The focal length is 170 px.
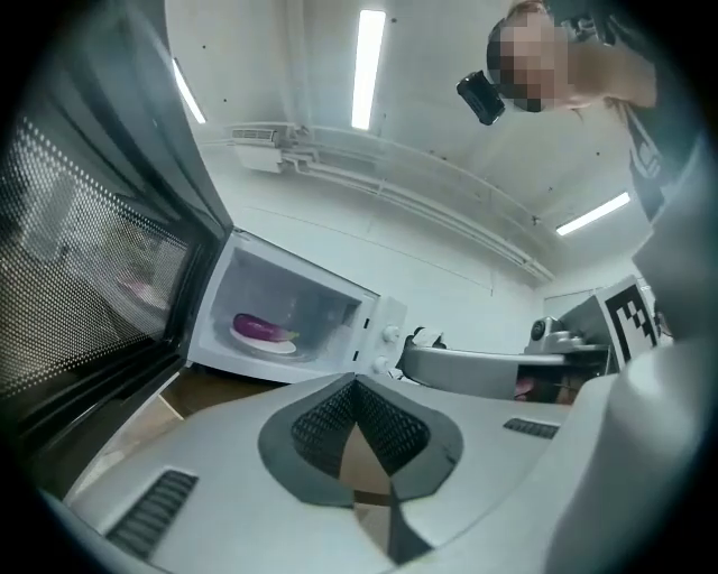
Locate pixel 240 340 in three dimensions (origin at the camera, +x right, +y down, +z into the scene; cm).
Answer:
(-23.3, 10.3, 28.3)

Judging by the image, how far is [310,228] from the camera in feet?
8.282

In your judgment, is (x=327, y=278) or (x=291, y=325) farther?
(x=291, y=325)

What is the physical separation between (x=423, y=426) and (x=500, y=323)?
3.559 metres

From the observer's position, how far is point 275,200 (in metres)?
2.567

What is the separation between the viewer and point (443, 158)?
2.225 metres

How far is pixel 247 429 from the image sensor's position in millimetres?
43

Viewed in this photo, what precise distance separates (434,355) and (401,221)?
2899 millimetres

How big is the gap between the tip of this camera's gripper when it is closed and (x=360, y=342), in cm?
27.8

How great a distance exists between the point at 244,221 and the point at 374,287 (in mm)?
2444

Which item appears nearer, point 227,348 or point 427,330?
point 227,348

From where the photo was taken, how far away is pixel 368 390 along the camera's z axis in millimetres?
86

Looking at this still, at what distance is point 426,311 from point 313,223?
2214mm

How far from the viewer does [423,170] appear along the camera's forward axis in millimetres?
2222

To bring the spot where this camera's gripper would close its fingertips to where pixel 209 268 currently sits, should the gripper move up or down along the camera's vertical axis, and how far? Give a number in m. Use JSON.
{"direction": "up", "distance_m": 0.081}

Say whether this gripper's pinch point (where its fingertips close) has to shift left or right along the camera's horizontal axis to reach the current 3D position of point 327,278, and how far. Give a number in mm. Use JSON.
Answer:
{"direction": "left", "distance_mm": 73}

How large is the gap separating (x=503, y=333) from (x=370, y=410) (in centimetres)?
358.6

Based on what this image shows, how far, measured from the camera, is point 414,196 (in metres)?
2.165

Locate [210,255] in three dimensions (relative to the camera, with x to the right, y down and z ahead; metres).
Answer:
(-0.203, -0.044, 0.184)

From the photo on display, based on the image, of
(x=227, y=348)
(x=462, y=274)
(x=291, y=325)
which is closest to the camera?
(x=227, y=348)

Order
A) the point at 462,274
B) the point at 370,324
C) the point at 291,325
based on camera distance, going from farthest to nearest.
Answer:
the point at 462,274
the point at 291,325
the point at 370,324

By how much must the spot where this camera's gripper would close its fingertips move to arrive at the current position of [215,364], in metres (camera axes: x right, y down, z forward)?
(-0.245, 0.074, 0.105)

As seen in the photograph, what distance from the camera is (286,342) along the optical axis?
1.225ft

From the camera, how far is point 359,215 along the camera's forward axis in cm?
263.5

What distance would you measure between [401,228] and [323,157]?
1.756 metres

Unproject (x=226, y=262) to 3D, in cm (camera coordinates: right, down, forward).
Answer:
(-21.6, -4.0, 23.0)

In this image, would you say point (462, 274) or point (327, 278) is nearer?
point (327, 278)
